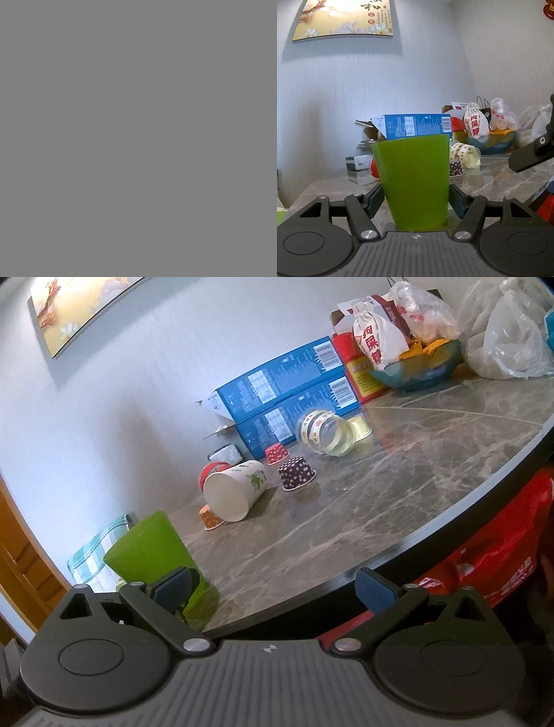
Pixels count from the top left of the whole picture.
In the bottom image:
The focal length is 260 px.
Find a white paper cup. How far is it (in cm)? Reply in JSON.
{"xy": [236, 493], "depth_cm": 31.9}
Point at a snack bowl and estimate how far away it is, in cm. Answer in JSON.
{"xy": [415, 370], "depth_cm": 39.9}
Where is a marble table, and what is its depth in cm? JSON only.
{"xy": [398, 484], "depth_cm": 20.9}
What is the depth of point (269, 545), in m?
0.24
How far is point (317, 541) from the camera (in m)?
0.21
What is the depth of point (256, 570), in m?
0.21
